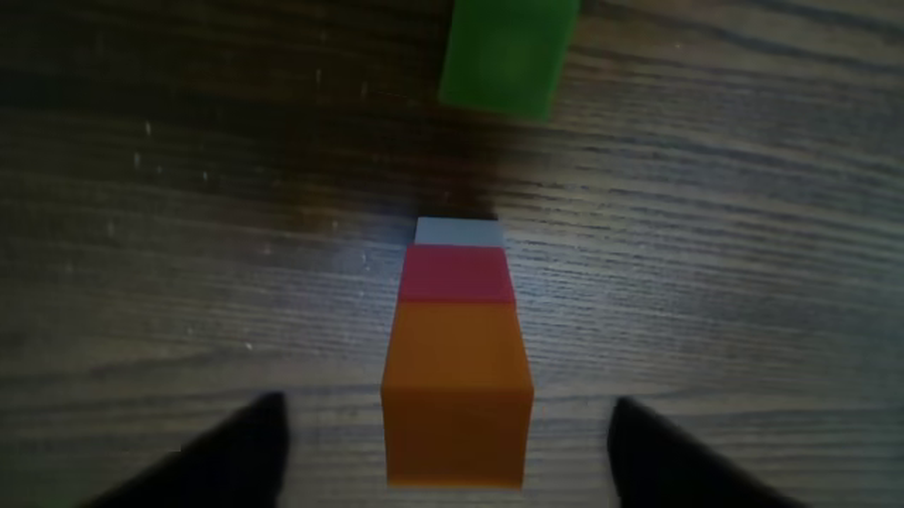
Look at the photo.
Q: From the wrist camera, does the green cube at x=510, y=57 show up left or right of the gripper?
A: right
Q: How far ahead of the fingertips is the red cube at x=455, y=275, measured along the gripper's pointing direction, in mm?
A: about 24 millimeters
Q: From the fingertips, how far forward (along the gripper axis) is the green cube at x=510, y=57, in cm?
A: about 3.8 centimeters
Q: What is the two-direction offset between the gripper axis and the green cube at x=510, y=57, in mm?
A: 12 millimeters to the right, 69 millimeters up
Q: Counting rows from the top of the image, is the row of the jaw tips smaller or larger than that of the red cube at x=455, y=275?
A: larger
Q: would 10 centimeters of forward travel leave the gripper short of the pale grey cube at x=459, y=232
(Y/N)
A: N
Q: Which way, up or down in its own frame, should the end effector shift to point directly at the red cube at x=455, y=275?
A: up
